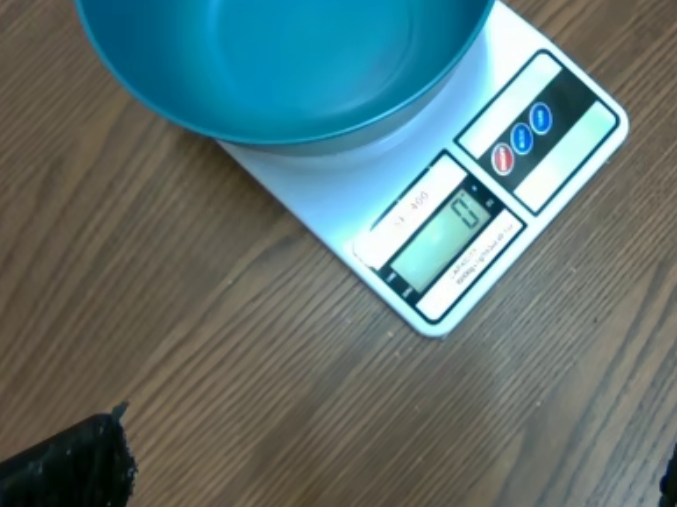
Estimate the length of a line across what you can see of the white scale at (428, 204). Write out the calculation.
Physical span ≈ 15.1 cm
Edges: (329, 246), (535, 29)
Span in pixels = √((535 − 329)² + (246 − 29)²) = 299 px
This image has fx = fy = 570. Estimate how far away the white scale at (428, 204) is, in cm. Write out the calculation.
Distance from the camera = focal length × physical span ÷ span in pixels = 570 × 15.1 ÷ 299 = 28.8 cm
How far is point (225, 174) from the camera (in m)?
0.306
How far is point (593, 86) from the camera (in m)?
0.289
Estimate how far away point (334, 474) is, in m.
0.277
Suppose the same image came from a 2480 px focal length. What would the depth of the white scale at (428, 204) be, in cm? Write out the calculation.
Distance from the camera = focal length × physical span ÷ span in pixels = 2480 × 15.1 ÷ 299 = 125.2 cm
